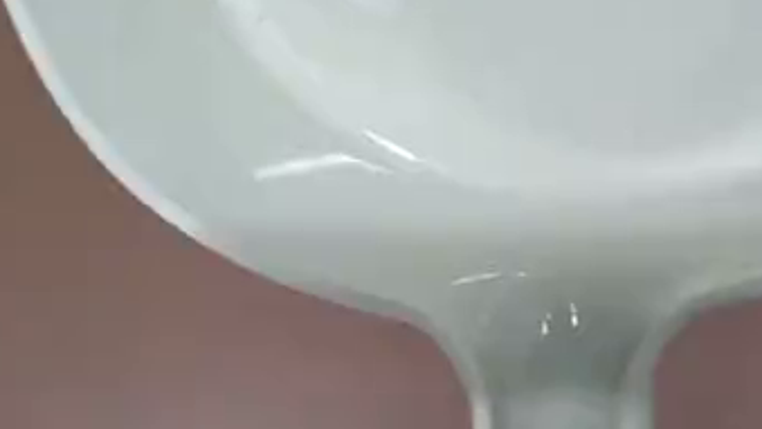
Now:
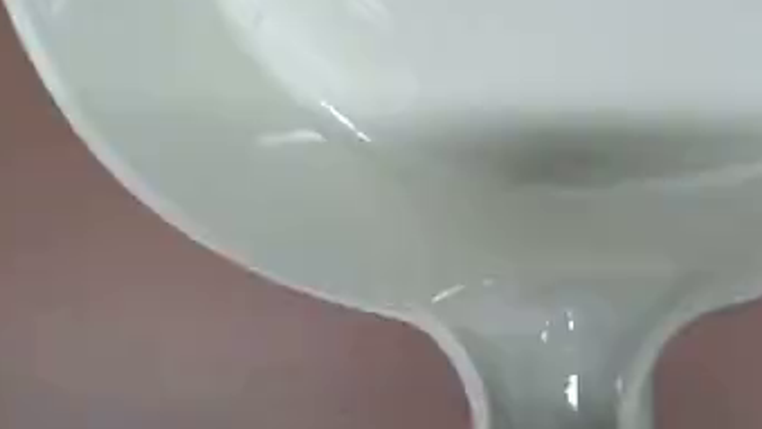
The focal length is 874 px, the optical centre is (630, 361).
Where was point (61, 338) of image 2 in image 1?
out of view
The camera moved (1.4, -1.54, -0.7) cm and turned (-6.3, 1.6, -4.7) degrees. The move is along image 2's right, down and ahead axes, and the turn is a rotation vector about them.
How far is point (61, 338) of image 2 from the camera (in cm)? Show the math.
Match in image 1: out of view, so can't triangulate
Estimated depth ≈ 56.2 cm
